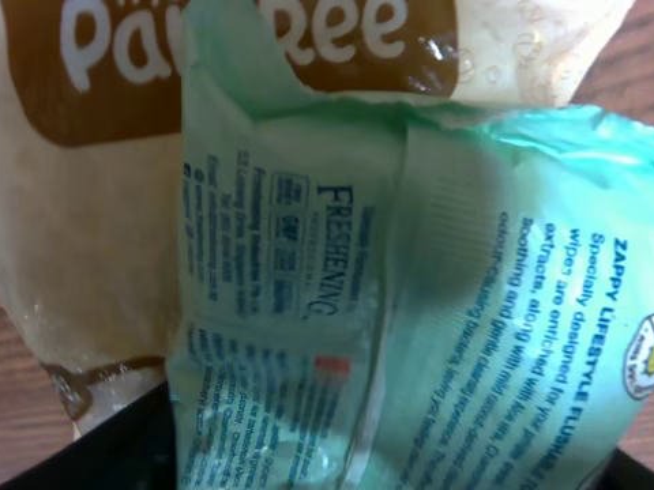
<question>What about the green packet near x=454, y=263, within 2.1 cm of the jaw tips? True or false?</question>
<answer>false</answer>
